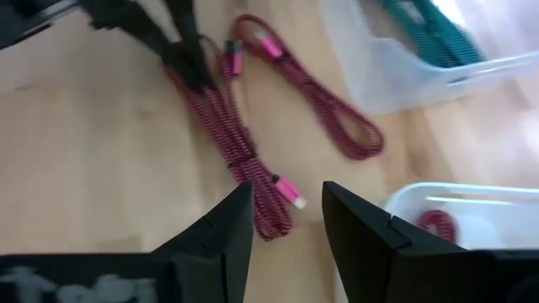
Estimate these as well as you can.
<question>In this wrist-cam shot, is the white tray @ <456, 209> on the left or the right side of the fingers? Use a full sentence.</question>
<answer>To bring the tool in line with the white tray @ <456, 209>, nudge it right.</answer>
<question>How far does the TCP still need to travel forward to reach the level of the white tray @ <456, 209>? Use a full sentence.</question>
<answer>In the gripper's forward direction, the gap from the tips to the white tray @ <456, 209> measures 0.071 m.</answer>
